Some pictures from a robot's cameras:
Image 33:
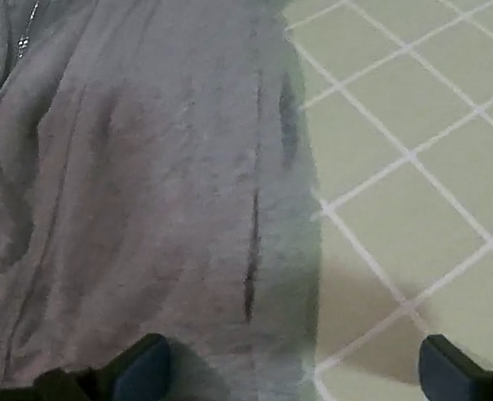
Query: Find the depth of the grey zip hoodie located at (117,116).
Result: 218 millimeters.
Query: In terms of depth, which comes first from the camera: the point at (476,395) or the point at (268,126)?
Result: The point at (476,395).
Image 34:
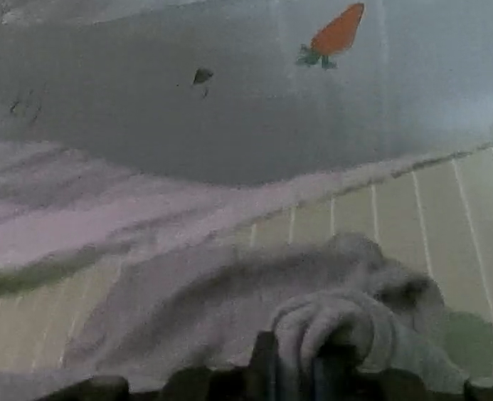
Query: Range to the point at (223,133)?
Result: 509 millimeters.
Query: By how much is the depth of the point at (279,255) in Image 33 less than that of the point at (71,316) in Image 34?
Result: 348 millimeters.
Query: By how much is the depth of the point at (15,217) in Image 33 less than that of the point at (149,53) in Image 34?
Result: 242 millimeters.
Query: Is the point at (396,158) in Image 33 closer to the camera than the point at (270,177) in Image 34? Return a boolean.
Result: True
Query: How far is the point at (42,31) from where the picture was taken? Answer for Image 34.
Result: 439 millimeters.
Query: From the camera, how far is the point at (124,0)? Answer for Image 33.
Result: 263 millimeters.
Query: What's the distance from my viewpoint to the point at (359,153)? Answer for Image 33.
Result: 198 millimeters.
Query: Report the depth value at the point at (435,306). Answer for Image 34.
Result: 294 millimeters.
